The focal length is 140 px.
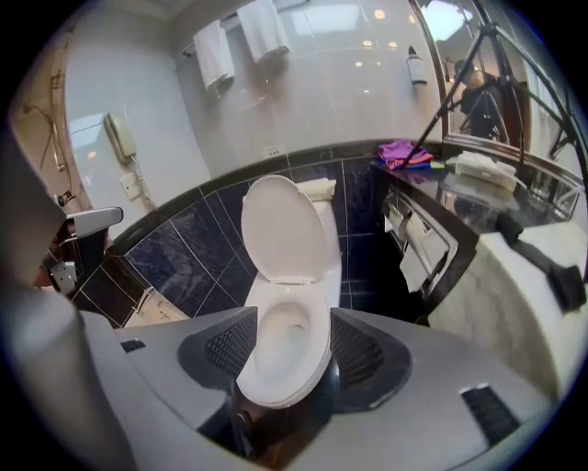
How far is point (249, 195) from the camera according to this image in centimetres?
49.9

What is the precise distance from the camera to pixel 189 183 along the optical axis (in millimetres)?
558

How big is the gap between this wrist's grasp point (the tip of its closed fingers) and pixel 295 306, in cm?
53.0

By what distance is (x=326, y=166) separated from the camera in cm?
55.2

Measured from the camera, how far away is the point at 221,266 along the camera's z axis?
751 mm

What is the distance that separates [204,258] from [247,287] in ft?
1.404

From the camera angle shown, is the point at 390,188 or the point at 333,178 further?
the point at 333,178

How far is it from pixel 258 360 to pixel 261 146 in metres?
0.926

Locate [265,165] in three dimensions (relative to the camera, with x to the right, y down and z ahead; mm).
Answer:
(-140, -356, 598)

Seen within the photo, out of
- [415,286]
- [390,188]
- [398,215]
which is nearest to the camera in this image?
[415,286]

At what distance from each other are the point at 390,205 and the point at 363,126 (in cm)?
34.4

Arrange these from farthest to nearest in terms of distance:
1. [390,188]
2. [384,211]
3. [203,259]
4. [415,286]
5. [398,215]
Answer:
[203,259], [384,211], [390,188], [398,215], [415,286]

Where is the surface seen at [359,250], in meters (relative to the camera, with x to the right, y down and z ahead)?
(0.394, 0.060, 0.793)

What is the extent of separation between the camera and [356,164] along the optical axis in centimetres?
52.0

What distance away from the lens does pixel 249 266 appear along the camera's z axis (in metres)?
1.013

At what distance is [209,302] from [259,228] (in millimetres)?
491

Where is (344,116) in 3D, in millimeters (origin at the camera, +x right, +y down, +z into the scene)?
(195, -483, 414)

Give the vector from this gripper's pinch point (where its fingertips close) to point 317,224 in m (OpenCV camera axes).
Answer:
(0.087, -0.109, 0.376)

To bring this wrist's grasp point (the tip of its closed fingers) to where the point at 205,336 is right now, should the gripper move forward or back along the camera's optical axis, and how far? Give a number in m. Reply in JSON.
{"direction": "back", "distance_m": 0.049}

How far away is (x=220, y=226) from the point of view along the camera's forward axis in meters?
0.758

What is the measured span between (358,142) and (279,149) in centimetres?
33.5

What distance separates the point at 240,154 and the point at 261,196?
0.301 metres

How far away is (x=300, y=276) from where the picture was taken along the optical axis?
0.599 metres

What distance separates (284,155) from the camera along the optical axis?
21.96 inches

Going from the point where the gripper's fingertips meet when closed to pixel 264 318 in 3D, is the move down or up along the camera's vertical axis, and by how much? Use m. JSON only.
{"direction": "down", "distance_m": 0.295}

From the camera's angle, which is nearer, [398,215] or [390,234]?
[398,215]

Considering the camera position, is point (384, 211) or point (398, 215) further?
point (384, 211)
